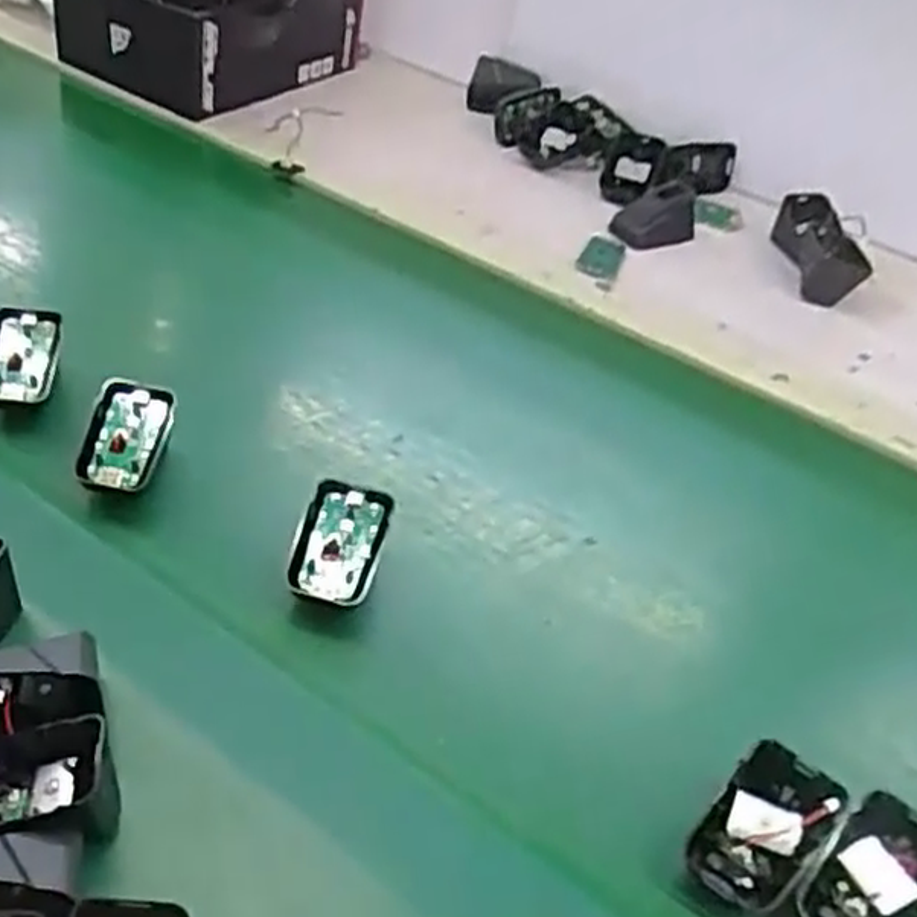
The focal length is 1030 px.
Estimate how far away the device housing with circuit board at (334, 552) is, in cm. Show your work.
Opposite edges: (355, 485), (322, 605)
Actual size ≈ 6.4 cm
Apparent size = √((355 - 322)² + (605 - 485)²) = 124 px
Distance from the camera = focal length · actual size / apparent size = 1030 · 6.4 / 124 = 53.2 cm
